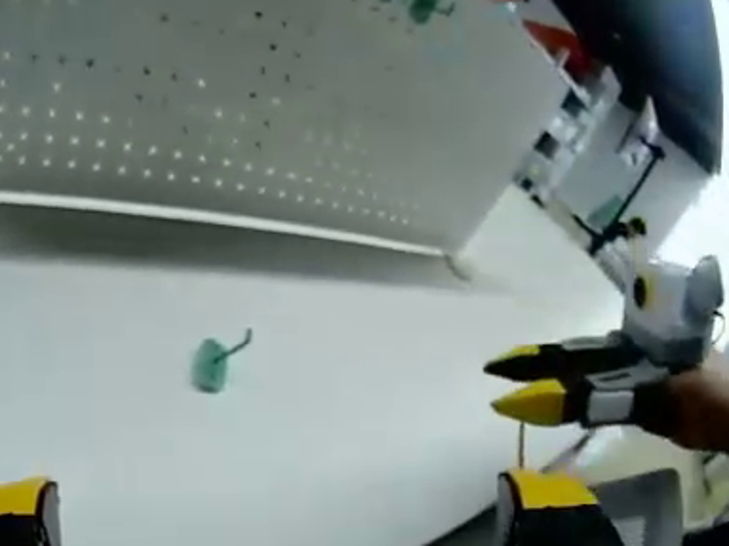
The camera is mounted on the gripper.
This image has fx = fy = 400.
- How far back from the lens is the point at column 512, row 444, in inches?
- Somewhere near 16 inches.
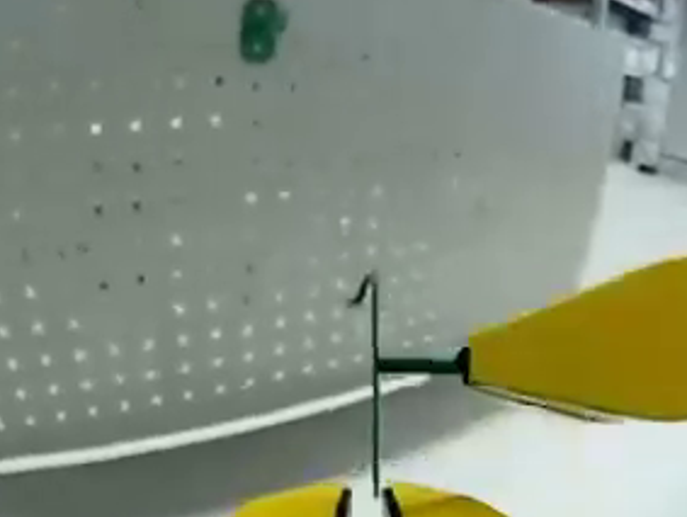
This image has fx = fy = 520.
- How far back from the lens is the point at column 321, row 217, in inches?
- Somewhere near 15 inches.
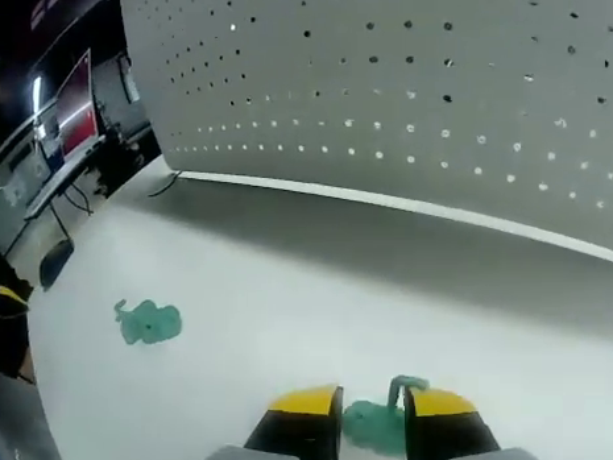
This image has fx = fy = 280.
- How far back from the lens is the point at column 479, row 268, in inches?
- Somewhere near 7 inches.
